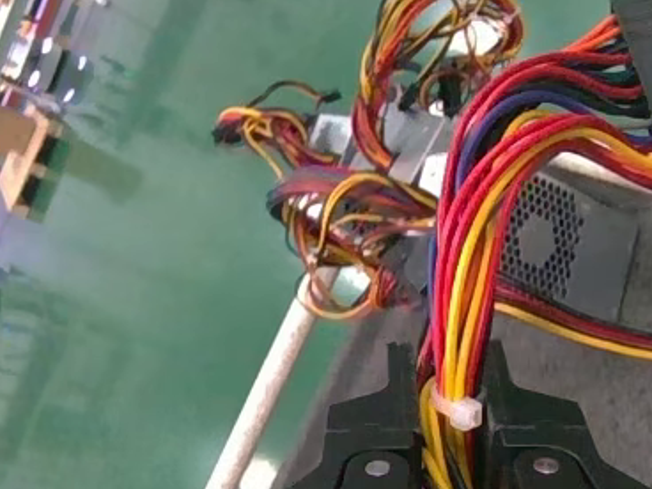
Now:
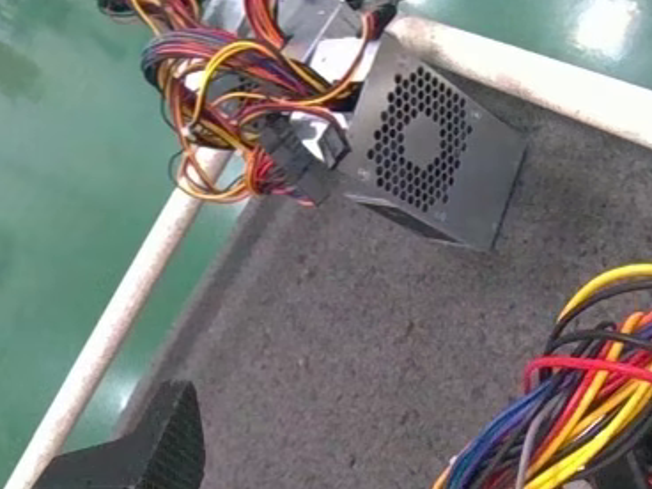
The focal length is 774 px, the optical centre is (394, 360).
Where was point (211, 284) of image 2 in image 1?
[334, 382]
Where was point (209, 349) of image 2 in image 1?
hidden
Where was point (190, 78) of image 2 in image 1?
[311, 209]
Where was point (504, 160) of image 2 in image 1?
[617, 243]
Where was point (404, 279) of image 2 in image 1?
[527, 368]
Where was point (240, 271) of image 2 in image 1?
[360, 369]
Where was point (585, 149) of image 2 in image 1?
out of view
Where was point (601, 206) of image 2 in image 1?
out of view
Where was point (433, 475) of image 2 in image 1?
out of view
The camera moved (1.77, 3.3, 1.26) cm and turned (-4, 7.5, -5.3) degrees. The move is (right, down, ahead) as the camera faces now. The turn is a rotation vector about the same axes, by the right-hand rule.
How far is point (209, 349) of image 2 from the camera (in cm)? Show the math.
Match in image 1: hidden, so can't triangulate
Estimated depth ≈ 73.0 cm
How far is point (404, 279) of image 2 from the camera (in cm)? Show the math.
Match in image 1: (527, 368)
Lens distortion: small
Without the rotation = (527, 368) rotated by (4, -7.5, 5.3) degrees = (426, 322)
Disparity in y = 322 - 279 = 43 px
Pixels from centre = 322 - 360 = -38 px
Depth = (focal length * move down - pixels from centre * move ahead) / disparity = (774 * 3.3 - (-38) * 1.26) / 43 = (2554.2 - (-47.88)) / 43 = 2602.08 / 43 = 60.5 cm
